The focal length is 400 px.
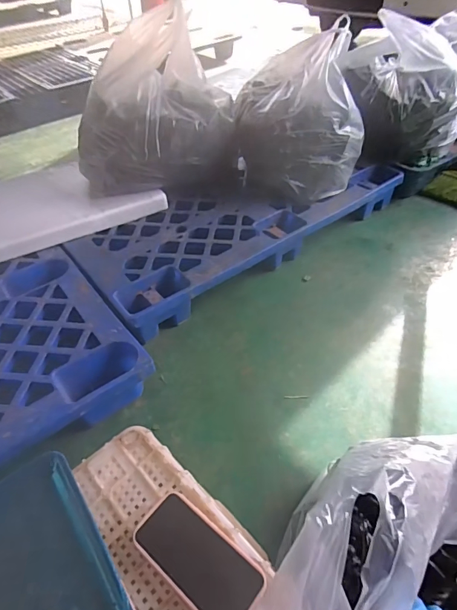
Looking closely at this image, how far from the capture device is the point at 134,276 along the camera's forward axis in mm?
1182

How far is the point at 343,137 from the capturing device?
1332mm

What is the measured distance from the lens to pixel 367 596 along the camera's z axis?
460mm

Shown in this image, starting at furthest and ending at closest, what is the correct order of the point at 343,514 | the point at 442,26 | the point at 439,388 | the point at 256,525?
the point at 442,26 > the point at 439,388 > the point at 256,525 > the point at 343,514

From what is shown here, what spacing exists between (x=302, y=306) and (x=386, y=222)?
22.72 inches

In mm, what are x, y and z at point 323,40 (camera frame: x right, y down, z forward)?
(311, -864, 1320)

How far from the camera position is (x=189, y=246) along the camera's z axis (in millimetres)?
1279

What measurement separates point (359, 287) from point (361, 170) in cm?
57.8

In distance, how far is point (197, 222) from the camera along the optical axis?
4.495 feet

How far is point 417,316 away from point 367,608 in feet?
3.013

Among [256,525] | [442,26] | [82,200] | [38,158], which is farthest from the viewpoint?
[38,158]

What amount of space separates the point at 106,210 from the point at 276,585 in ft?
3.945

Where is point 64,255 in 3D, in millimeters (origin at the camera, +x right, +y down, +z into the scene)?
(-505, -152, 1250)

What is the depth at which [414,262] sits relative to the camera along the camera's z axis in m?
1.382

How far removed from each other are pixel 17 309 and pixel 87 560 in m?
0.839

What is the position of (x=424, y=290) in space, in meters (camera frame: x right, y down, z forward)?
(0.629, -0.046, 1.300)

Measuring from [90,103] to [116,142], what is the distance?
0.179m

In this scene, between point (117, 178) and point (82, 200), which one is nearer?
point (117, 178)

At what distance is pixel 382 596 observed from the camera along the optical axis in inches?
17.85

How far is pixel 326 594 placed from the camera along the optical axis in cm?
42.5

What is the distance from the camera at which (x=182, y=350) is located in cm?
114.1

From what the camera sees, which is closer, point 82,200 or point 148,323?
point 148,323
